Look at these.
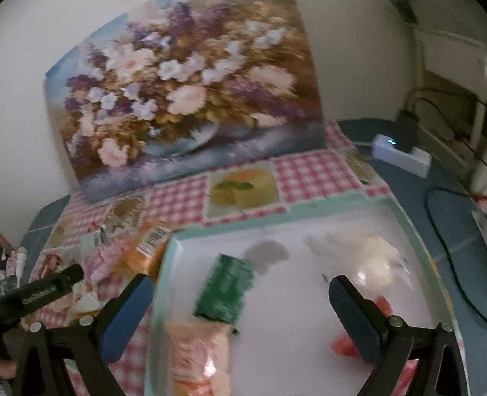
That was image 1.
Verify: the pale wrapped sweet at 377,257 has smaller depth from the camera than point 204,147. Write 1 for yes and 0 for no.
1
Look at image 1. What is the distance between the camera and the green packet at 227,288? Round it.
8 inches
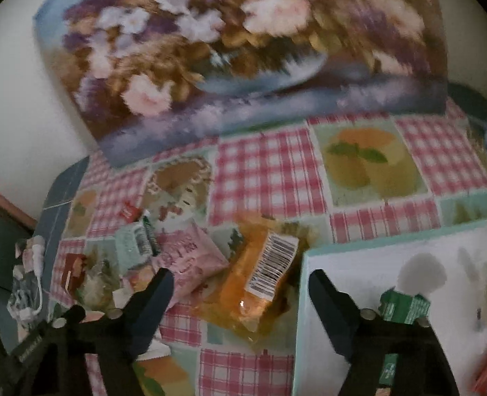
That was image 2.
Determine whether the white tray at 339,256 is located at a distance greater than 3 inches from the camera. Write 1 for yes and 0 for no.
1
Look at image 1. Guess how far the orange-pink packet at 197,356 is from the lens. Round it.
5 inches
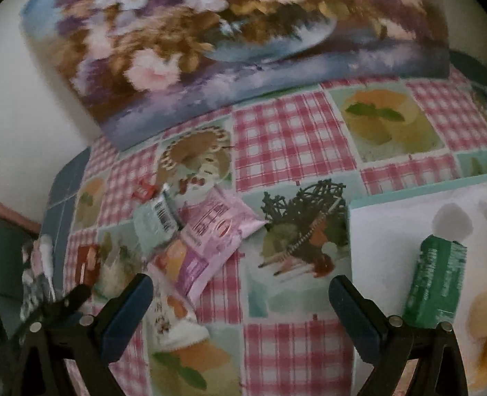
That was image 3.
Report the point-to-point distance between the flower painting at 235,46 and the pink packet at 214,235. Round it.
9 inches
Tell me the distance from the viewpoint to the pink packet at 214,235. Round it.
6 inches
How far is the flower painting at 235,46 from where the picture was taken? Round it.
8 inches
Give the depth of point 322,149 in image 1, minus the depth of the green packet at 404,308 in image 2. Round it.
11 inches
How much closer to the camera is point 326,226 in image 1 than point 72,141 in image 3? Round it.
7 inches
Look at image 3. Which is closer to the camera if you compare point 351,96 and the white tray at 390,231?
the white tray at 390,231
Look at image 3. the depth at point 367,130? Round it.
7 inches
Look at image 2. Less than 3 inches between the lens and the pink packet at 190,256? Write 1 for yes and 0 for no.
0
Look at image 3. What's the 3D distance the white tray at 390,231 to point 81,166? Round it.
24 inches
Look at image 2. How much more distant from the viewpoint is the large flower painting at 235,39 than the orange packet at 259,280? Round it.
2 inches
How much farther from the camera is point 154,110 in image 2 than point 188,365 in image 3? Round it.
5 inches
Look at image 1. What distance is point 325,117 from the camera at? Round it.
18 inches
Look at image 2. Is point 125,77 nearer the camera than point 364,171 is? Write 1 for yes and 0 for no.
0
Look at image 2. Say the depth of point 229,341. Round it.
6 inches
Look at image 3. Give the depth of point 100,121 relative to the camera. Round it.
11 inches
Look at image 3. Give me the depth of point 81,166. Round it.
17 inches
